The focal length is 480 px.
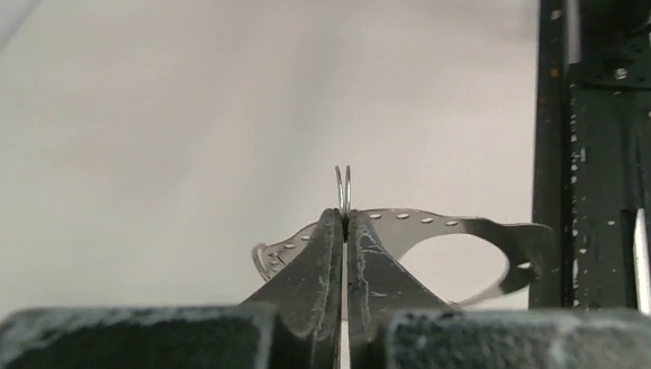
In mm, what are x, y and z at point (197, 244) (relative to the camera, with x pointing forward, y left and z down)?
(476, 123, 57)

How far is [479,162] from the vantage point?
46.8 centimetres

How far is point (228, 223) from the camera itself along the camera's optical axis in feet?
1.581

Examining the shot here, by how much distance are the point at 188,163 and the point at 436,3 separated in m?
0.356

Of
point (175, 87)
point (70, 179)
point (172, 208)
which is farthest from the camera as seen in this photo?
point (175, 87)

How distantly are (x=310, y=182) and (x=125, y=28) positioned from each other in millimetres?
374

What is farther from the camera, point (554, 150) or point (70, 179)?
point (70, 179)

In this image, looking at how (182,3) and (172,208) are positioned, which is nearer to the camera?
(172,208)

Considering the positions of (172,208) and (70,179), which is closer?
(172,208)

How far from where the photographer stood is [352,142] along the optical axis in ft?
1.657

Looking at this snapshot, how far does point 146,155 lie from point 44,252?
13.7 cm

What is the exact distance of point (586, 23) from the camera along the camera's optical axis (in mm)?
512

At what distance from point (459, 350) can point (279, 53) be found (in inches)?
23.01

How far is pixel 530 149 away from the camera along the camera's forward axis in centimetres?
46.7

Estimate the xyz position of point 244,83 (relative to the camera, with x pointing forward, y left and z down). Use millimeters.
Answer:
(572, 95, -119)

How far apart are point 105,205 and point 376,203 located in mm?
284

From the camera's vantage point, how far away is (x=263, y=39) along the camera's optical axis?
60.4 cm

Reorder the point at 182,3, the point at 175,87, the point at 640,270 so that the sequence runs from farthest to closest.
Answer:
the point at 182,3 → the point at 175,87 → the point at 640,270

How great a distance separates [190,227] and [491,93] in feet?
1.123

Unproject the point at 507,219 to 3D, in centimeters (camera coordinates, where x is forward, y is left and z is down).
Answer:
(43.7, -16.8, 3.2)

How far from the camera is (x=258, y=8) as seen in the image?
63.7 cm

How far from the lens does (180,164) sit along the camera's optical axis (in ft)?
1.731

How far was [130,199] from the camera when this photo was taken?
0.515 metres
